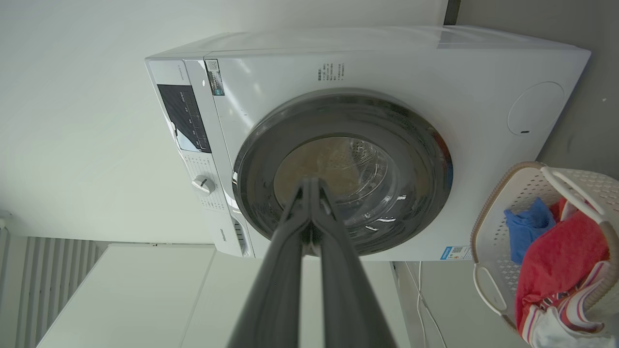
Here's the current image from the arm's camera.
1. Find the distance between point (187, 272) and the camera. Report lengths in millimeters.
Depth: 1527 mm.
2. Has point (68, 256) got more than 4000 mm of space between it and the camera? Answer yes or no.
no
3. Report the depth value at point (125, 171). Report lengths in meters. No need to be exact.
Depth: 1.34 m.
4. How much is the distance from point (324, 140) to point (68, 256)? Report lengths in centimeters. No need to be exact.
Close to 238 cm.
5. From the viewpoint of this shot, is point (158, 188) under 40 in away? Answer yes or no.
no
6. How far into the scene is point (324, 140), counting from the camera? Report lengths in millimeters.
Its depth is about 528 mm.
